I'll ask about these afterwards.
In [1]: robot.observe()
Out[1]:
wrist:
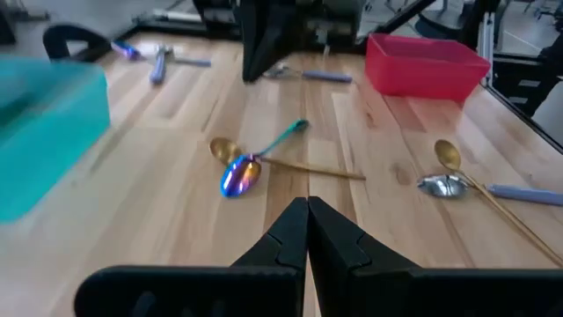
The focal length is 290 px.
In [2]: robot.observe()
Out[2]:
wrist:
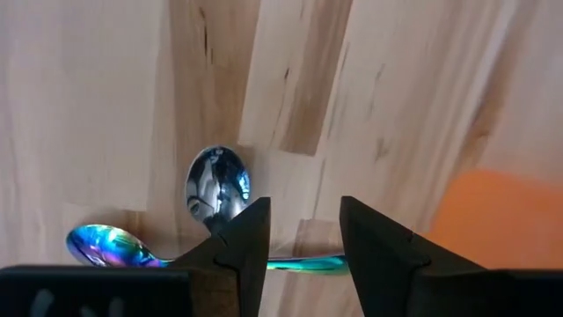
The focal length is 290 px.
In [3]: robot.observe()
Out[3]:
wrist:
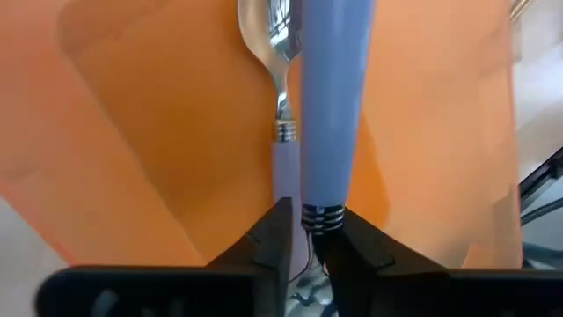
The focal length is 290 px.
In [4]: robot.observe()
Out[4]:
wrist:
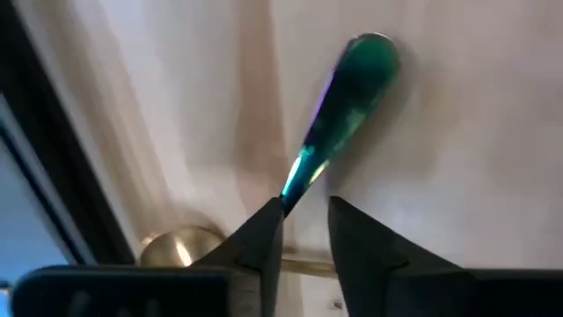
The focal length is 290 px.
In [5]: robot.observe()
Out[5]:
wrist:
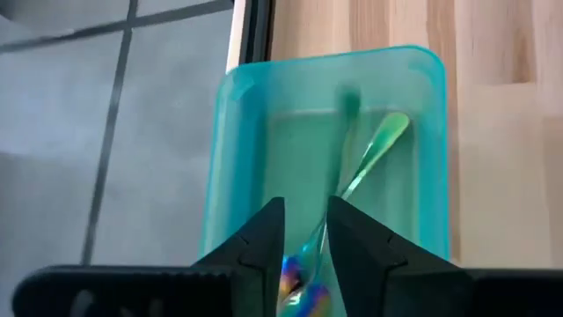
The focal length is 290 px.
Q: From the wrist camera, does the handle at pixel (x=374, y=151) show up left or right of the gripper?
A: Right for the handle at pixel (x=374, y=151).
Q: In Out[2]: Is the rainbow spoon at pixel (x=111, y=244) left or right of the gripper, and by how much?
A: Roughly 0.099 meters left.
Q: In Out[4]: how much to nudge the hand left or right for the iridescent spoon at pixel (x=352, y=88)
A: Something like 0.009 meters right.
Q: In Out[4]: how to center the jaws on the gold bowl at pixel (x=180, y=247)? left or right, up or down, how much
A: Go 0.055 meters left and 0.023 meters down.
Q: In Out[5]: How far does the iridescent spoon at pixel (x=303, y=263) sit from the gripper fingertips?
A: 0.099 meters from the fingertips.
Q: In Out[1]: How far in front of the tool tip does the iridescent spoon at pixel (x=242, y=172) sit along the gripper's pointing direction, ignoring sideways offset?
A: About 0.173 meters along the axis.
